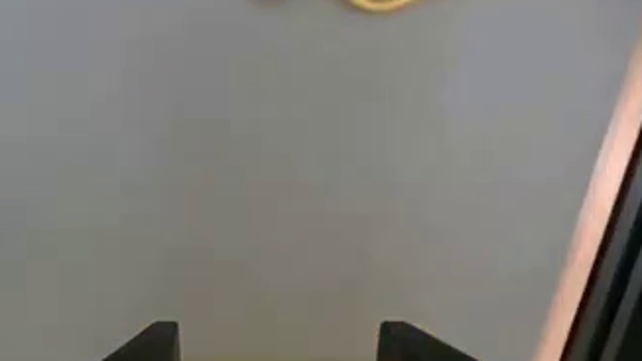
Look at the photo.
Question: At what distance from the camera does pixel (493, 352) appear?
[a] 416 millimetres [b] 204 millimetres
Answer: b

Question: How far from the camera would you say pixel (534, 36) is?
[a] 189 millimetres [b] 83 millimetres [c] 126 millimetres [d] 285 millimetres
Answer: a

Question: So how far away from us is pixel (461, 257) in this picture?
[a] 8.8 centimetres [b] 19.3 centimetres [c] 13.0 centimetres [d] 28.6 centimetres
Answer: b

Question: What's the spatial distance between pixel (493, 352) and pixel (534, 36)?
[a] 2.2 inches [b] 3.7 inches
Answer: b

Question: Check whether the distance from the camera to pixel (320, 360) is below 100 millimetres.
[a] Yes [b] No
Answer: b

